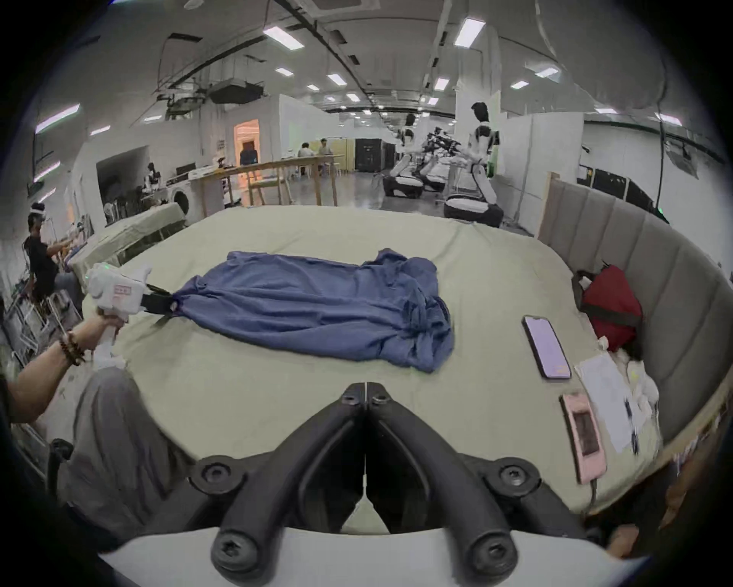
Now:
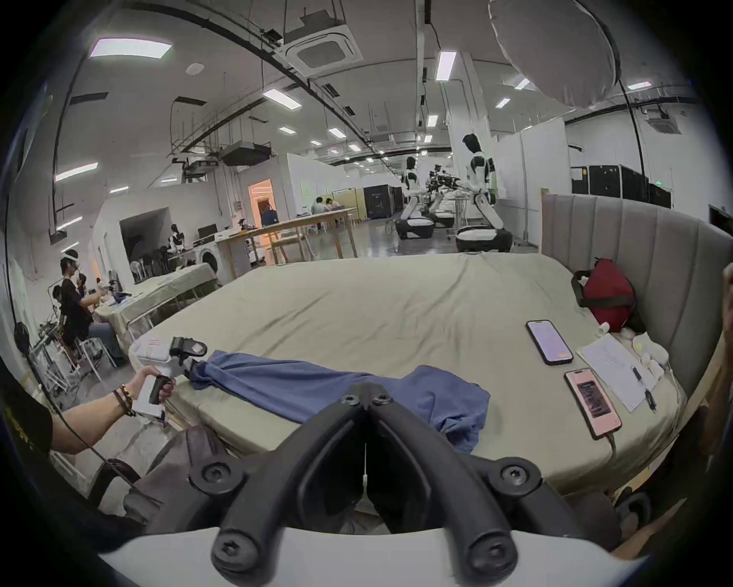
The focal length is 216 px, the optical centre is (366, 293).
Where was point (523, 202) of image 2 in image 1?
[521, 184]
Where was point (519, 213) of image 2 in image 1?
[514, 194]
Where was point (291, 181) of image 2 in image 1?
[280, 123]
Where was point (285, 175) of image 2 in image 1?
[275, 117]
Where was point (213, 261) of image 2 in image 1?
[185, 201]
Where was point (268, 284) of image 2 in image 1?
[232, 228]
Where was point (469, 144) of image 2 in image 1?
[478, 112]
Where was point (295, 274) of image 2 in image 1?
[267, 217]
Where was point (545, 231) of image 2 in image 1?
[547, 217]
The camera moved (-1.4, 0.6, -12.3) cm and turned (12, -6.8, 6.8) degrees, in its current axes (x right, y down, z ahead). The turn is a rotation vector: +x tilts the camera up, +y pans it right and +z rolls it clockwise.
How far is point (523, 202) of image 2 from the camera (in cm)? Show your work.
Same point in image 1: (521, 184)
Lens distortion: too large to triangulate
Depth by eye ≈ 257.0 cm
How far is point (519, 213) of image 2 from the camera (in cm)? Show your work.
Same point in image 1: (514, 194)
Lens distortion: too large to triangulate
Depth by eye ≈ 276.4 cm
